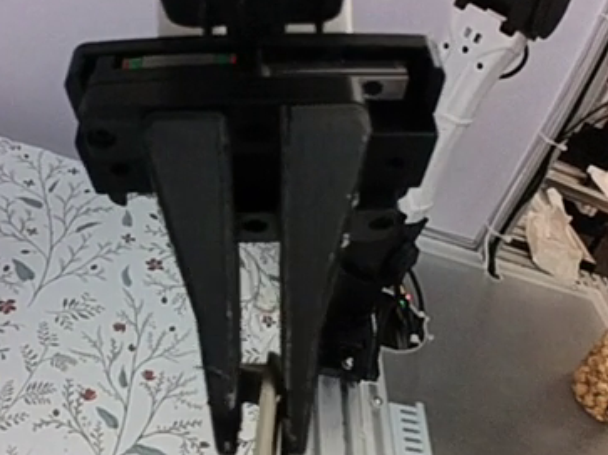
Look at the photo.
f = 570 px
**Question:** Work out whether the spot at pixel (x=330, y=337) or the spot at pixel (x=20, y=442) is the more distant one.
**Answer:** The spot at pixel (x=330, y=337)

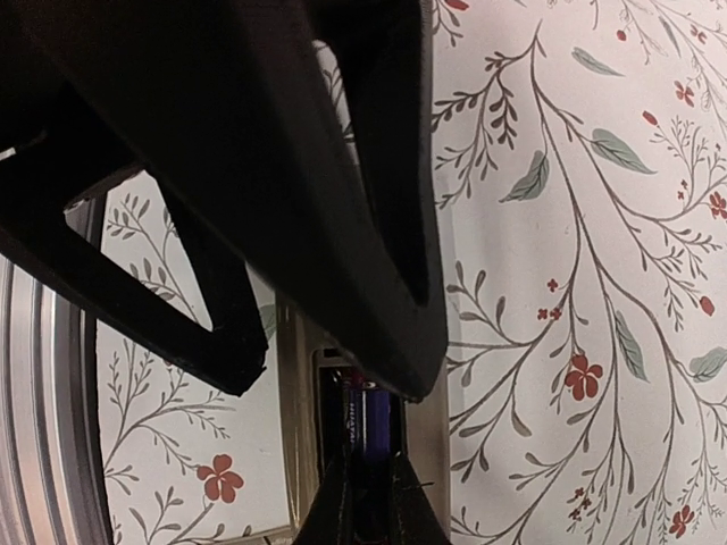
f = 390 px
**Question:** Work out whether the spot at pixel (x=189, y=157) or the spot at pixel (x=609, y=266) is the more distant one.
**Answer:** The spot at pixel (x=609, y=266)

